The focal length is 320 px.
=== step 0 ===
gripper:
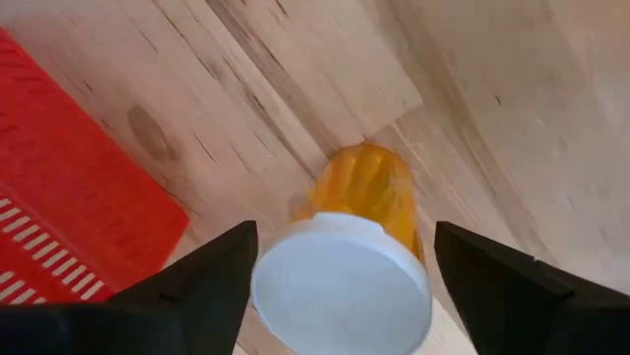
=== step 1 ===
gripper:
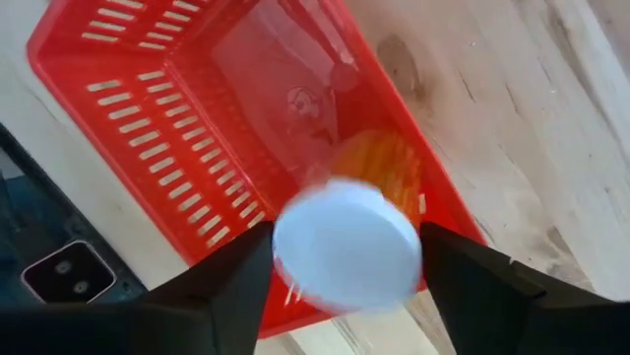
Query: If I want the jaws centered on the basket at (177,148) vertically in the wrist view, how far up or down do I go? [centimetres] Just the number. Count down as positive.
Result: -1.5
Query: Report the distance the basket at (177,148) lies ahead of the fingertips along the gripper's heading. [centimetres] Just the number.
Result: 5.4
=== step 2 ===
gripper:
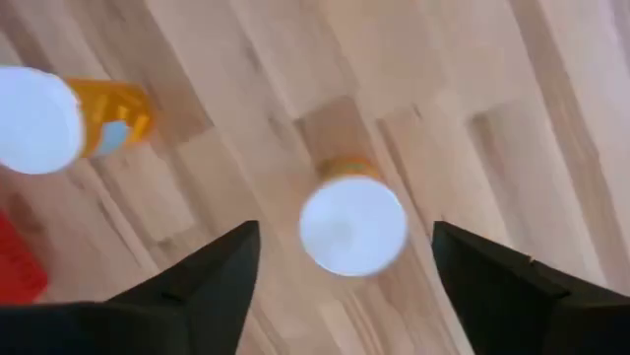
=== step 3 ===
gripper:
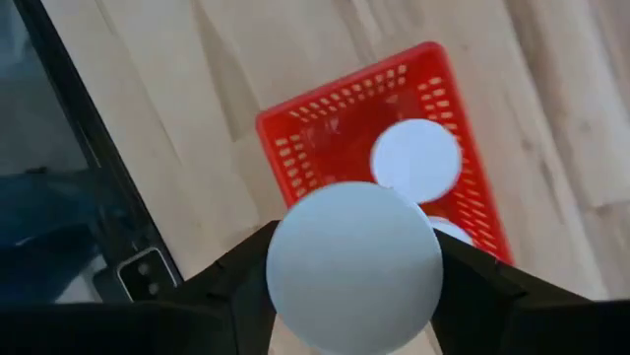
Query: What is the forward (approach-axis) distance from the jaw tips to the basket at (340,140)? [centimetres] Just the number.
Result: 13.8
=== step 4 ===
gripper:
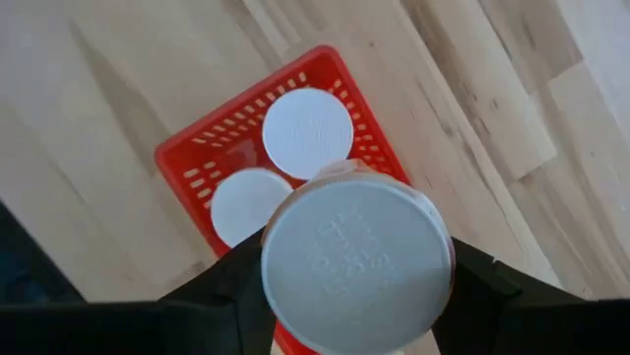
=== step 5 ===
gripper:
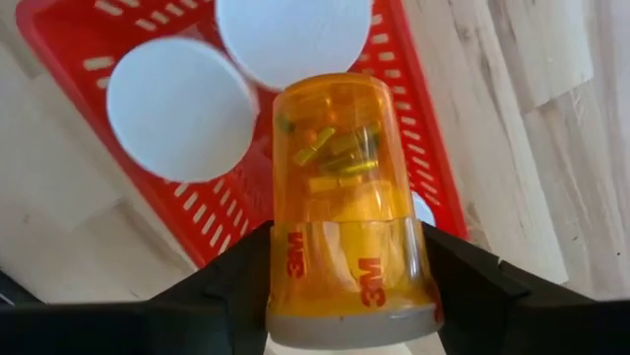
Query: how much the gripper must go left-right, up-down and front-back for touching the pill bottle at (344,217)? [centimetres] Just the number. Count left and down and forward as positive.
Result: 0.5, -2.1, -2.8
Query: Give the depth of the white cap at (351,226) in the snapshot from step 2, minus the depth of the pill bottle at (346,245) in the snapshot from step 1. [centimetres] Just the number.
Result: 4.0
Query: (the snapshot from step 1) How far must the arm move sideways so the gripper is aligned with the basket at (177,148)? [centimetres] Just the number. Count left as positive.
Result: 8.0
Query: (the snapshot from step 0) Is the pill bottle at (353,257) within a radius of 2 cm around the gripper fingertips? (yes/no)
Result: No
